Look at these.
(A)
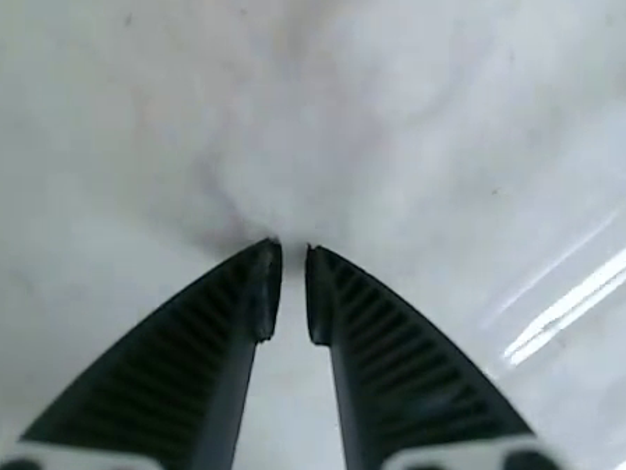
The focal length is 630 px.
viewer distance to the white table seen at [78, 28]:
4.7 inches
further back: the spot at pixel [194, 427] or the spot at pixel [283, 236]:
the spot at pixel [283, 236]
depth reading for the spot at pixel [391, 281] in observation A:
5.7 inches
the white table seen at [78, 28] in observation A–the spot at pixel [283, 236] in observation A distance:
2.3 inches
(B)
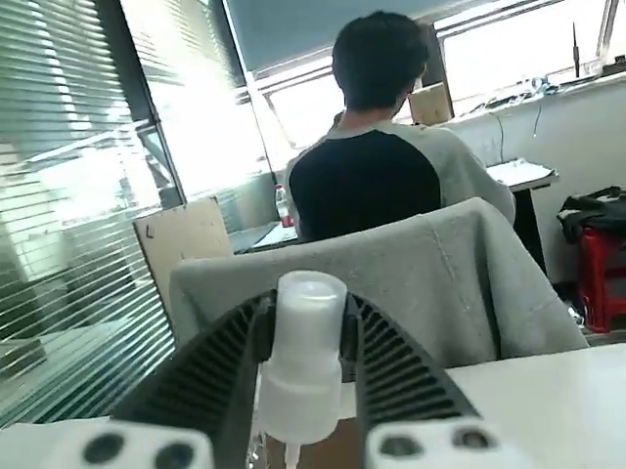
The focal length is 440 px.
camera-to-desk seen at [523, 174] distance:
63.3 inches
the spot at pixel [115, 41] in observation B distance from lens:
63.3 inches
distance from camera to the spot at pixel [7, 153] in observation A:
5.2 inches
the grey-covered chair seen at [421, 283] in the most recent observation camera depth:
19.9 inches
